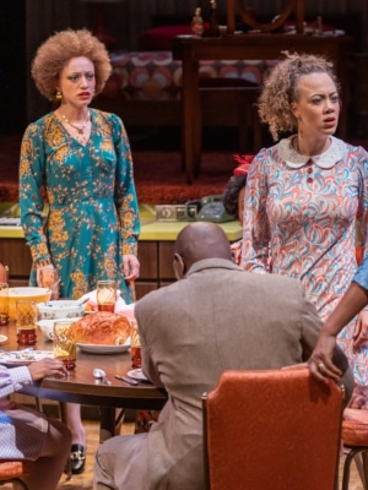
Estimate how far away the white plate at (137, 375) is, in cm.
528.9
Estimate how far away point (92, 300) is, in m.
6.430
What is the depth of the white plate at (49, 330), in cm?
594.6
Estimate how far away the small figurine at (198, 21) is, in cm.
1080.2
